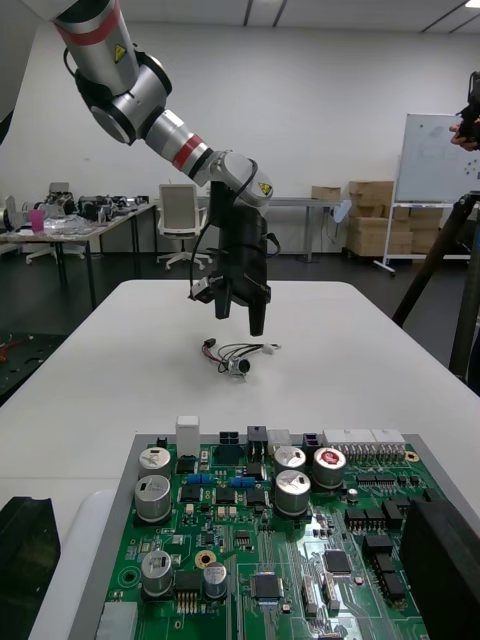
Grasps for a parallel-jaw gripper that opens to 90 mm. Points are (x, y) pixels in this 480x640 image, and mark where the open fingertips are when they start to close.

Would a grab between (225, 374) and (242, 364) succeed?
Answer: Yes

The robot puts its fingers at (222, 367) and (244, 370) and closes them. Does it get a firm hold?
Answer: No

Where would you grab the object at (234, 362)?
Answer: [[225, 376], [253, 366]]

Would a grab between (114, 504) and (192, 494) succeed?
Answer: Yes

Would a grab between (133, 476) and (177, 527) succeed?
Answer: No

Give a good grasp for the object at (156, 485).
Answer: [[112, 513], [193, 499]]

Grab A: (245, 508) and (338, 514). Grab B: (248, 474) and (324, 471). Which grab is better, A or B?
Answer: A

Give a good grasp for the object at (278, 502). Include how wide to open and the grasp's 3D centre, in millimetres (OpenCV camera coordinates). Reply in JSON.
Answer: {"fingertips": [[282, 444], [297, 541]], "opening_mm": 69, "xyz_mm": [30, 90, 214]}

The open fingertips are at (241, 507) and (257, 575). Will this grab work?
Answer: No

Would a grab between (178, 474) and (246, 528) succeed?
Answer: No

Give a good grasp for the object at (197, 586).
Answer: [[182, 542], [188, 627]]

